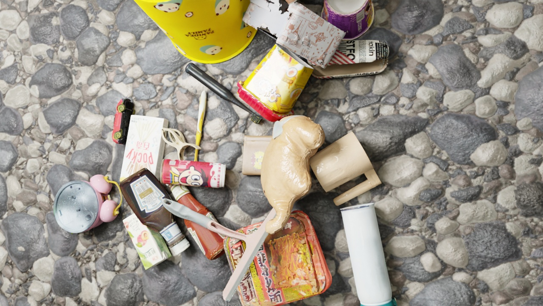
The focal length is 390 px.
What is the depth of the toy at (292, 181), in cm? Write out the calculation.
Edge pixels: (303, 115), (269, 234)
True size ≈ 23.3 cm
Size in pixels = √((303 - 269)² + (234 - 115)²) = 124 px
Depth = focal length × true size / size in pixels = 390 × 23.3 / 124 = 73.3 cm
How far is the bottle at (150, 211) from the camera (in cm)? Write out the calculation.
Edge pixels: (132, 174), (183, 251)
True size ≈ 19.7 cm
Size in pixels = √((183 - 132)² + (251 - 174)²) = 92 px
Depth = focal length × true size / size in pixels = 390 × 19.7 / 92 = 83.5 cm
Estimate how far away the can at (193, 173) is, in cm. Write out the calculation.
Edge pixels: (161, 170), (225, 176)
True size ≈ 13.7 cm
Size in pixels = √((225 - 161)² + (176 - 170)²) = 64 px
Depth = focal length × true size / size in pixels = 390 × 13.7 / 64 = 83.5 cm
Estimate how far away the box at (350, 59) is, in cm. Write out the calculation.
Edge pixels: (313, 66), (387, 61)
True size ≈ 15.4 cm
Size in pixels = √((387 - 313)² + (66 - 61)²) = 74 px
Depth = focal length × true size / size in pixels = 390 × 15.4 / 74 = 81.2 cm
